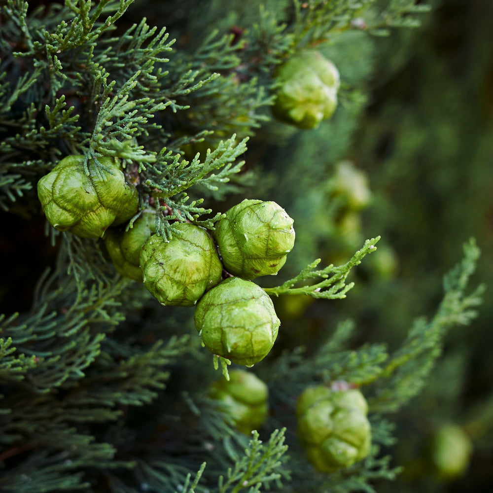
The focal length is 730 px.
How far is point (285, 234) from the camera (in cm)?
22.0
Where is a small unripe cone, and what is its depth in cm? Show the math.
Location: (87, 196)
Opposite edges: (37, 192), (138, 201)
Size in the image = √((138 − 37)² + (201 − 192)²) = 101 px
True size ≈ 3.1 cm
Depth = focal length × true size ÷ size in the image = 730 × 3.1 ÷ 101 = 22.4 cm
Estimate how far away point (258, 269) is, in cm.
22.6
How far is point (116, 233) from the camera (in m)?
0.243
